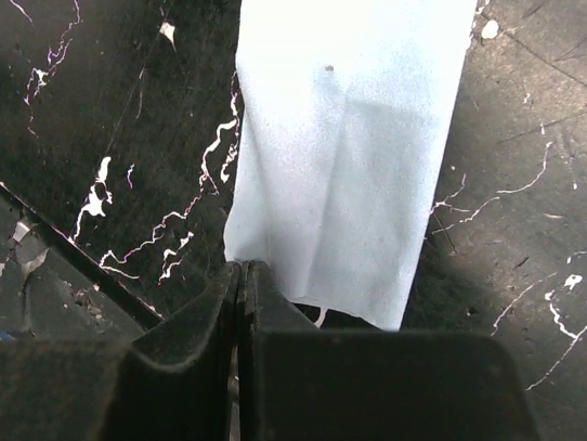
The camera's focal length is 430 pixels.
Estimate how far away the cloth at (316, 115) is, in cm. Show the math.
True size: about 6.3 cm
Endpoints: (244, 99), (444, 145)
Apparent size = sqrt((444 - 244)^2 + (145 - 99)^2) = 205 px
Depth = focal length * true size / apparent size = 430 * 6.3 / 205 = 13.2 cm
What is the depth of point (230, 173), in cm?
14.8
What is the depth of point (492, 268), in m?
0.126
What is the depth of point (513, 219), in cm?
12.1
